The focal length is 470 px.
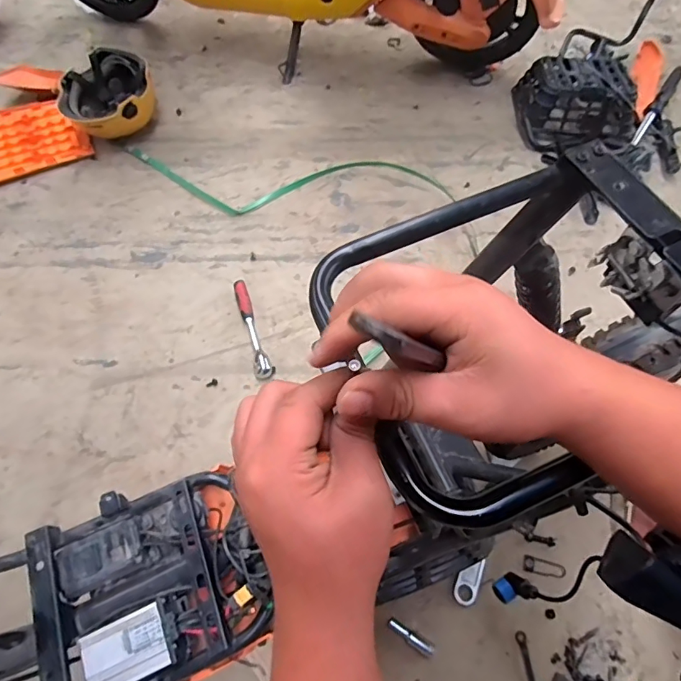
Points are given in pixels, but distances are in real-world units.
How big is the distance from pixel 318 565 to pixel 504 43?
1626 mm

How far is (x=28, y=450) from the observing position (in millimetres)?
916

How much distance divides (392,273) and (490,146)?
1.273 metres

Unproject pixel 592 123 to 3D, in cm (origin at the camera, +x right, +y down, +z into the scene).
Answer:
(67.4, -57.9, 126.6)

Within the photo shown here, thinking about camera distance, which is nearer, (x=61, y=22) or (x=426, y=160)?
(x=426, y=160)

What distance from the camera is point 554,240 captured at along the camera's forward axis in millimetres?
1154

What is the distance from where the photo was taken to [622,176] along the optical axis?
35.3 centimetres

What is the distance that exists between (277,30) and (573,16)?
1.092 m

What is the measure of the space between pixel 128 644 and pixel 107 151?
1.216 meters

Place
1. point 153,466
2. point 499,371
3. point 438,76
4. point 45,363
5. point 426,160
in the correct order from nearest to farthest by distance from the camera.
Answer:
1. point 499,371
2. point 153,466
3. point 45,363
4. point 426,160
5. point 438,76

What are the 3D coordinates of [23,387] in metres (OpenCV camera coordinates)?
(-0.651, 0.096, 0.973)

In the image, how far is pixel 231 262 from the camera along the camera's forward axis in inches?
44.14

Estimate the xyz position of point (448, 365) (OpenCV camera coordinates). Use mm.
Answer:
(51, 12, 226)

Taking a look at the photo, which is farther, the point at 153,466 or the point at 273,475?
the point at 153,466

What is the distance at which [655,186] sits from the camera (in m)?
1.289

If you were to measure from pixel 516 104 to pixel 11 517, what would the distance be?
62.75 inches

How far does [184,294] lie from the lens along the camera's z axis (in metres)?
1.088

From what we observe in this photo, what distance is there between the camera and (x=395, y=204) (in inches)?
48.01

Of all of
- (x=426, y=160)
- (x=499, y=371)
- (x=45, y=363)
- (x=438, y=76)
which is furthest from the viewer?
(x=438, y=76)

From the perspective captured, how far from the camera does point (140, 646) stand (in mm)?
526

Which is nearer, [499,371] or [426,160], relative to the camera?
[499,371]

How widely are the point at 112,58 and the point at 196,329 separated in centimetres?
79.6

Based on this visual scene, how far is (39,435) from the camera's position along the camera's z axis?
0.927 metres
